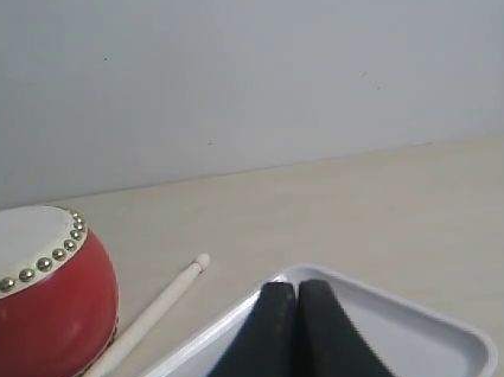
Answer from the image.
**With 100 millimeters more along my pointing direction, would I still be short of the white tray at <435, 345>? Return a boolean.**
true

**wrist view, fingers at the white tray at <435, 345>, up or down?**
down

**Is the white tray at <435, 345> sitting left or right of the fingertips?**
right

